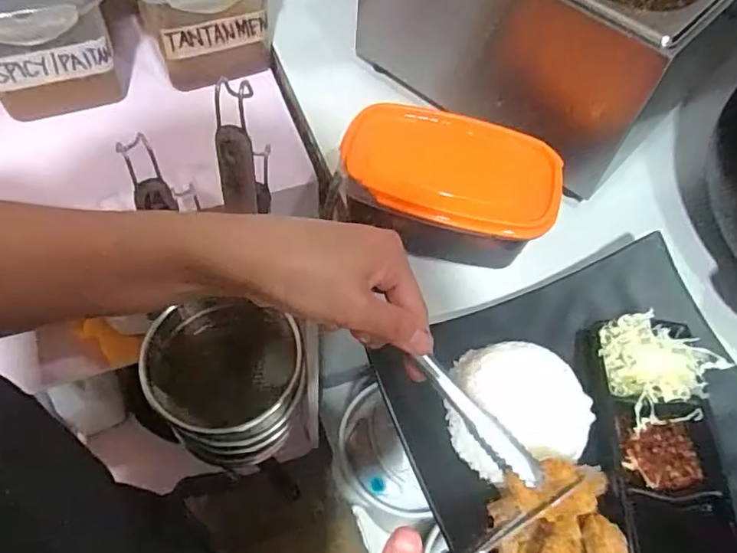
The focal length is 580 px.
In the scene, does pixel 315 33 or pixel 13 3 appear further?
pixel 315 33

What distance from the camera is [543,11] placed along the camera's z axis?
0.548 m

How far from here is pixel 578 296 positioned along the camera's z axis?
427 millimetres

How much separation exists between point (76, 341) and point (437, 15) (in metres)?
0.691

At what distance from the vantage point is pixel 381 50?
67.5 centimetres

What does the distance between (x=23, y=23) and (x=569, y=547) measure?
55.6 cm

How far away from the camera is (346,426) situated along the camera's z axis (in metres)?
0.910

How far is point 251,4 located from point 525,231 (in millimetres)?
339

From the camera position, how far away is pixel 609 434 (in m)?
0.382

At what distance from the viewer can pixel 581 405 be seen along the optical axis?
1.185 ft

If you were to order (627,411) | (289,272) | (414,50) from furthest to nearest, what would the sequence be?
1. (414,50)
2. (627,411)
3. (289,272)

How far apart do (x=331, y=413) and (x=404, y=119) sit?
37.52 inches

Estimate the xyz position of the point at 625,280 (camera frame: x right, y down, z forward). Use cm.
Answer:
(18.9, 0.3, 42.5)

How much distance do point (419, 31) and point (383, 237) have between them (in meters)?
0.439

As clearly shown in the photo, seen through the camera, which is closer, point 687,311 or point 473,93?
point 687,311

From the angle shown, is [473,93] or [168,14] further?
[473,93]

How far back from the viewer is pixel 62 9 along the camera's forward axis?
48.0 centimetres

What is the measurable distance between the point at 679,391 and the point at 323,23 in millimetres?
504

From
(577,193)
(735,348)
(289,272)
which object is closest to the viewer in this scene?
(289,272)

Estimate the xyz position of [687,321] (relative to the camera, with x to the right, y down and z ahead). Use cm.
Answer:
(22.3, 3.1, 40.3)

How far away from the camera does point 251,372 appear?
2.060ft

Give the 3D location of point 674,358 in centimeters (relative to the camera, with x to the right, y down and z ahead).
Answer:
(20.1, 5.4, 37.8)

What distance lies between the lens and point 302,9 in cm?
65.1
